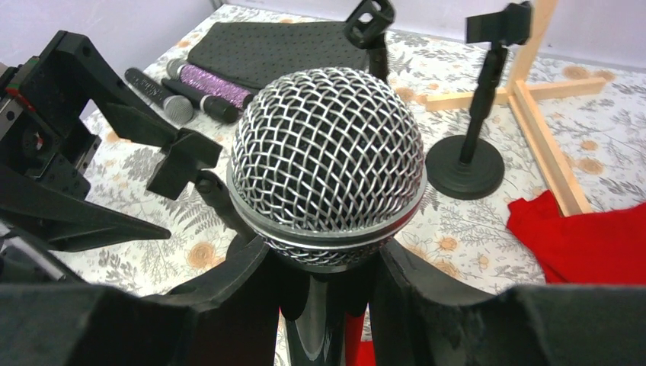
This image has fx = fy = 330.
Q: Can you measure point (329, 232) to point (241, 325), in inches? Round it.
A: 1 inch
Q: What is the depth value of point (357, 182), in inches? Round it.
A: 3 inches
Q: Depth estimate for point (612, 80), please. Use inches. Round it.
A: 21 inches
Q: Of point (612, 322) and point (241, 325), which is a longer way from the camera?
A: point (241, 325)
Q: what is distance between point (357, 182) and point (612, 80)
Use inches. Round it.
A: 26 inches
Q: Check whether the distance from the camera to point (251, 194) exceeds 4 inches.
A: no
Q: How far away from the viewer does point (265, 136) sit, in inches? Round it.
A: 3 inches
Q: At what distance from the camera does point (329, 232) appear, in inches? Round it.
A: 3 inches
